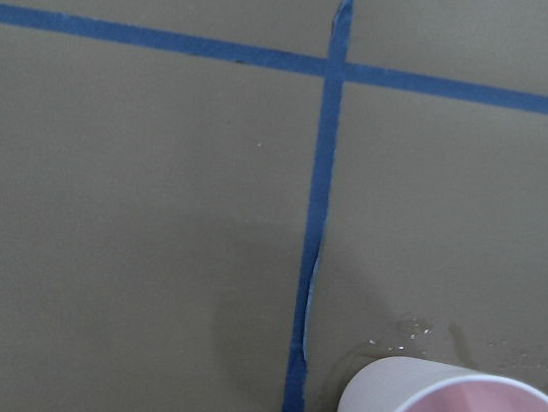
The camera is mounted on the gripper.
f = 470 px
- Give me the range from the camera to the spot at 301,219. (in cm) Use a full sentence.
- The camera sees the spot at 301,219 at a depth of 23 cm.
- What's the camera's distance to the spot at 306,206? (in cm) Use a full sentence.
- From the look of it, the spot at 306,206 is 23 cm from the camera.
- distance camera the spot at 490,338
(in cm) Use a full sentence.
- From the viewpoint of this photo, the spot at 490,338 is 23 cm away.
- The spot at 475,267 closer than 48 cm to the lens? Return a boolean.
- true
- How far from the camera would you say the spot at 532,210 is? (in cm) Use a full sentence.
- The distance from the camera to the spot at 532,210 is 23 cm.
